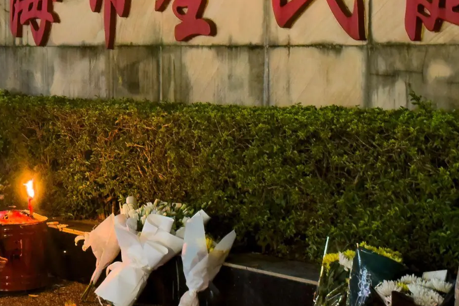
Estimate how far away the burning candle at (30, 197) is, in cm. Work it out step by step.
Endpoints: (29, 179), (32, 215)
Actual span ≈ 24.7 cm
Apparent span = √((32 − 29)² + (215 − 179)²) = 36 px
Focal length ≈ 870 px
Distance = focal length × actual span ÷ apparent span = 870 × 24.7 ÷ 36 = 596.9 cm
